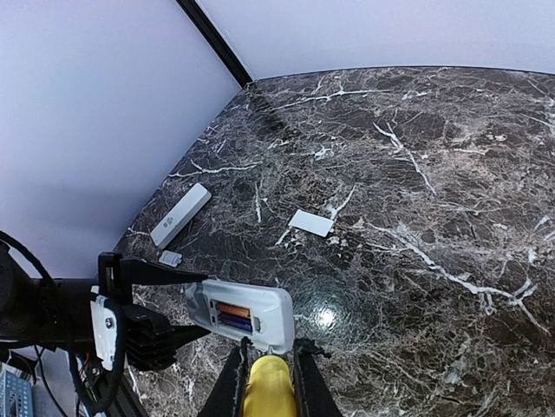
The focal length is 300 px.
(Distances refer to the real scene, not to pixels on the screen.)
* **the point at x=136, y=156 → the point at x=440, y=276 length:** 26 inches
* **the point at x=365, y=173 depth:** 15 inches
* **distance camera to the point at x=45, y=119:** 20 inches
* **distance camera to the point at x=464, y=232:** 10 inches
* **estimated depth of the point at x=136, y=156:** 26 inches
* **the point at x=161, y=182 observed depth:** 29 inches
